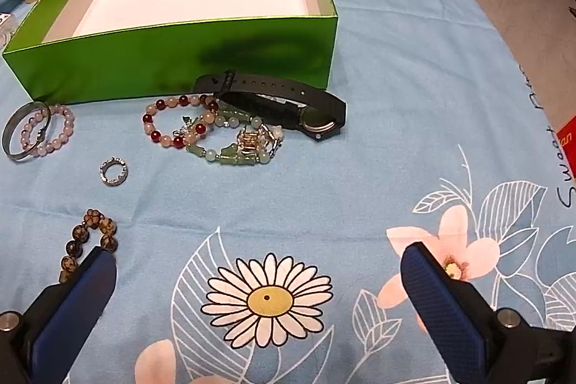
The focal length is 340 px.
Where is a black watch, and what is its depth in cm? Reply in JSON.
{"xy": [319, 117], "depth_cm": 24.8}
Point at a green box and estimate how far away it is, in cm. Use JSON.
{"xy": [171, 7], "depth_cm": 35.1}
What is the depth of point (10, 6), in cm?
39.6
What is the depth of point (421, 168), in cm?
23.4
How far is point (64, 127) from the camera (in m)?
0.26
